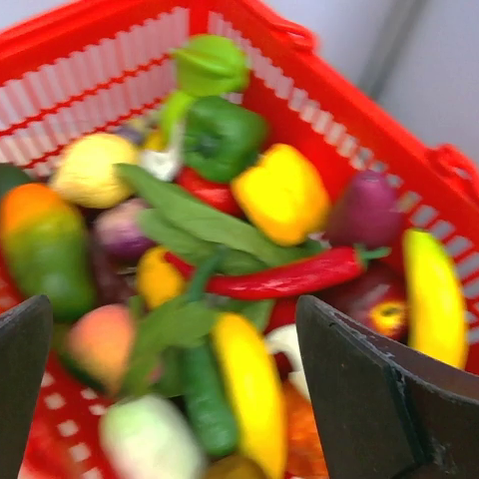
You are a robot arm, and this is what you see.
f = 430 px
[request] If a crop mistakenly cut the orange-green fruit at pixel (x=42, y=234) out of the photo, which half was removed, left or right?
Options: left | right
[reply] left
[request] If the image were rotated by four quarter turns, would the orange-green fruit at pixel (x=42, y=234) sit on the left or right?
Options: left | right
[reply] left
